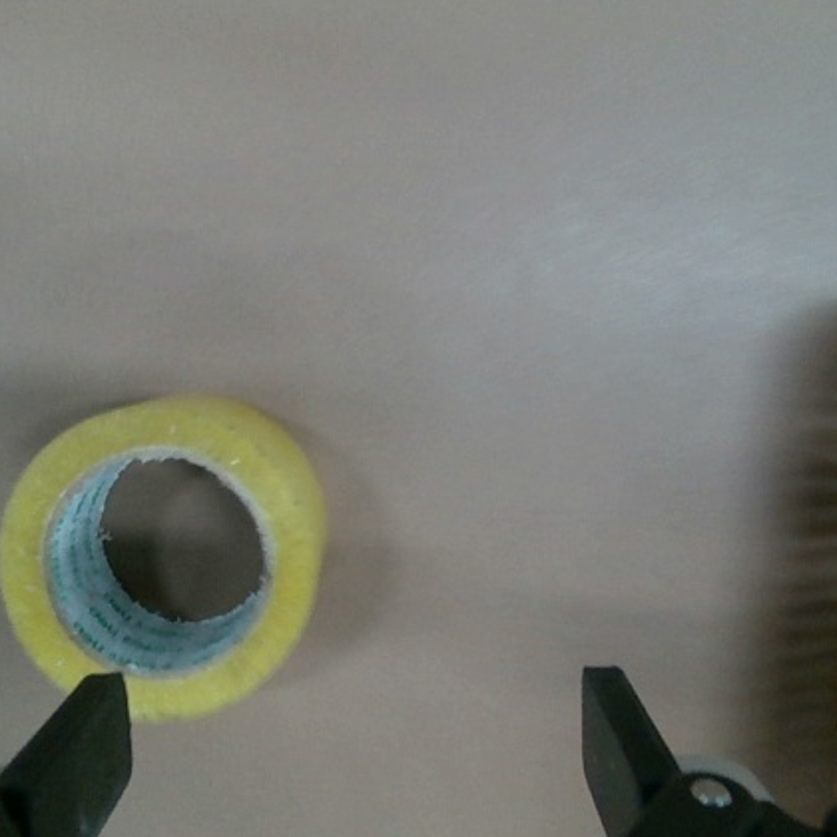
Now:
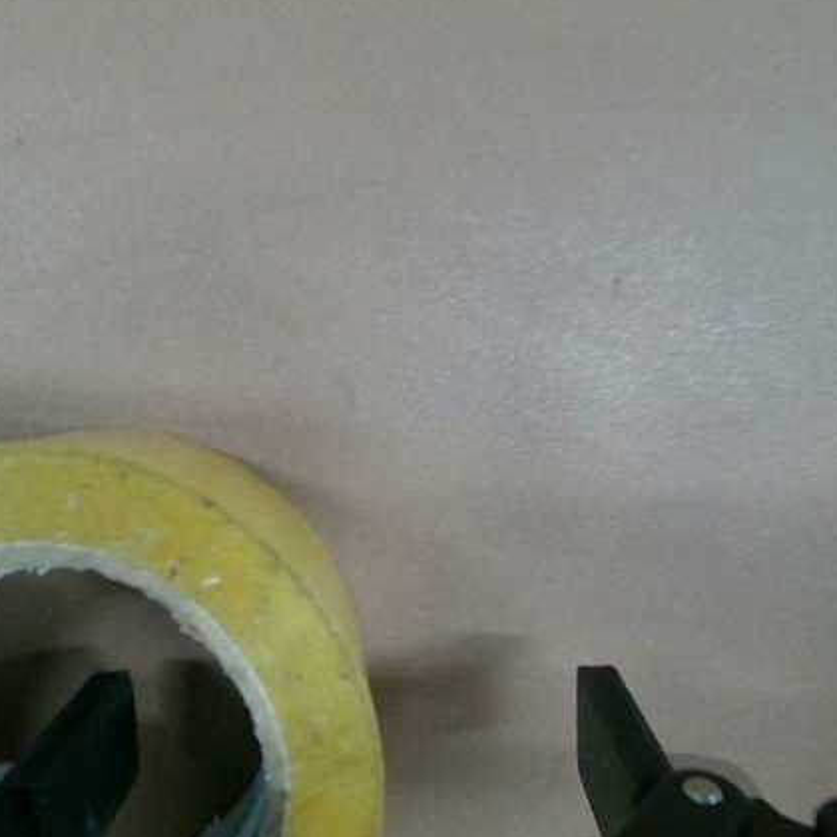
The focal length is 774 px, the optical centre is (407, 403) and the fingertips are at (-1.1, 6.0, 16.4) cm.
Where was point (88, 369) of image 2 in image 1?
[175, 360]
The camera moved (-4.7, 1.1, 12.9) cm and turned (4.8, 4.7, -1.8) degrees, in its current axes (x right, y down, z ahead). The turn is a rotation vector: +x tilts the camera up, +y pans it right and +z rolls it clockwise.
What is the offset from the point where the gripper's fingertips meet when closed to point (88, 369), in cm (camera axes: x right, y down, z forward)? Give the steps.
Match in image 1: (175, 360)
Lens distortion: small
Without the rotation = (175, 360) rotated by (-4.8, -4.7, 1.8) degrees = (105, 416)
Shift in y = 416 - 369 = 47 px
Pixels from centre = 416 - 403 = 13 px
Depth = (focal length × move down - pixels from centre × move ahead) / shift = (774 × 1.1 - 13 × 12.9) / 47 = (851.4 - 167.7) / 47 = 683.7 / 47 = 14.5 cm
Right of the camera = (x - centre x) × depth / focal length = (88 - 407) × 14.5 / 774 = -6.0 cm
Down from the camera = (y - centre y) × depth / focal length = (369 - 403) × 14.5 / 774 = -0.6 cm
Offset = (right, down, depth) - fingertips = (-6.0, -0.6, 14.5) - (-1.1, 6.0, 16.4) = (-4.9, -6.6, -1.9) cm
Would closing now pinch that exact spot? no
